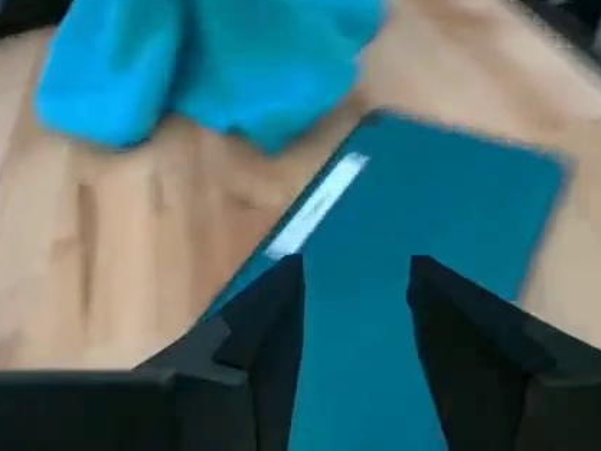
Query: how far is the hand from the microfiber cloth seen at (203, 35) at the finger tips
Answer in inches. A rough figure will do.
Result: The distance from the fingertips to the microfiber cloth seen at (203, 35) is 9 inches.
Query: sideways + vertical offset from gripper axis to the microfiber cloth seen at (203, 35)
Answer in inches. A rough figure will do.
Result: To center the microfiber cloth seen at (203, 35) on the tool axis, the gripper moves 3 inches left and 2 inches up.
